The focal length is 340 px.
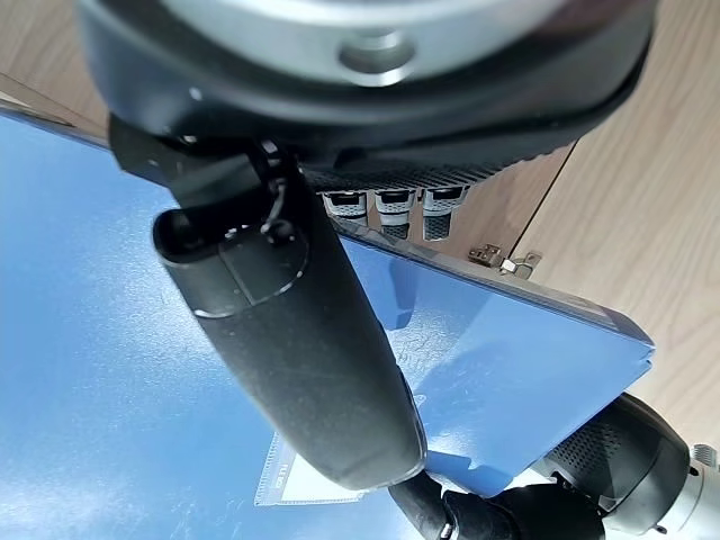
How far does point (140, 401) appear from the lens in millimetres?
145

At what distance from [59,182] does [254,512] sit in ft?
0.602

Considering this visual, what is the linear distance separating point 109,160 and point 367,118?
0.085 meters

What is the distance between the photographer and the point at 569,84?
47 mm

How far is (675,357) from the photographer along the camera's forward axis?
1.281ft

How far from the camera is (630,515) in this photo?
0.564ft

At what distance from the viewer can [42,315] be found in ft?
0.388

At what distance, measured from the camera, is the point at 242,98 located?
0.152ft

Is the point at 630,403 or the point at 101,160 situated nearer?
the point at 101,160

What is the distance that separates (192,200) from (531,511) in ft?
0.712

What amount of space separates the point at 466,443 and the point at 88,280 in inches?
6.76

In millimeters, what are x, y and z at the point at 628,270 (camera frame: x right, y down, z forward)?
(336, -13, 425)

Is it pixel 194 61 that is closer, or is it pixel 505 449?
pixel 194 61

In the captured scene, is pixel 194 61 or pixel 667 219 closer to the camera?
pixel 194 61

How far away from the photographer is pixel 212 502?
181mm

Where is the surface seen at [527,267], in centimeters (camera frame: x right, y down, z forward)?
(23.7, -2.0, 48.1)

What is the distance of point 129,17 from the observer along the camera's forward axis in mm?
38

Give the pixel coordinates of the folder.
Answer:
(101,339)
